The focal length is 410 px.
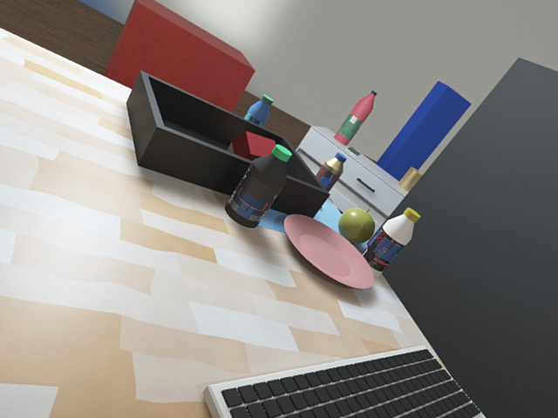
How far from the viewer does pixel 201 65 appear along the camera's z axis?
2652mm

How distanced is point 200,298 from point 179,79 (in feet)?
8.014

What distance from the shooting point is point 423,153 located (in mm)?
2742

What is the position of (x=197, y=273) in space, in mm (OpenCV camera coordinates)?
(-103, 82, 518)

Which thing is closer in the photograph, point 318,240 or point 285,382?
point 285,382

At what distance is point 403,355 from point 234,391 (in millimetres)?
320

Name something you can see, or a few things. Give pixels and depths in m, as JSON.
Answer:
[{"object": "block", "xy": [252, 145], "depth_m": 0.813}, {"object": "plate", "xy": [329, 251], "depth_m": 0.794}, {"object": "bottle", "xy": [390, 241], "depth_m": 0.796}]

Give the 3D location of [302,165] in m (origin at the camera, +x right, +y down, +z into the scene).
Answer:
(0.053, -0.098, 0.929)

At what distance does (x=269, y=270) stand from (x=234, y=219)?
0.116m

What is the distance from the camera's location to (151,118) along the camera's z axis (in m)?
0.667

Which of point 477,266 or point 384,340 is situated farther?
point 477,266

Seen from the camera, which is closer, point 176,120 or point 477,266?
point 176,120

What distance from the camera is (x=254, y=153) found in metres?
0.810

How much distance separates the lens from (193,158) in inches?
27.02

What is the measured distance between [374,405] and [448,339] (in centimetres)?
69.2

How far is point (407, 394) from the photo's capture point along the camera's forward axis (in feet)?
1.744

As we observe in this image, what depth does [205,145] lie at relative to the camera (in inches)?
26.75

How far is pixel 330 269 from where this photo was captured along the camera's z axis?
72.9 centimetres
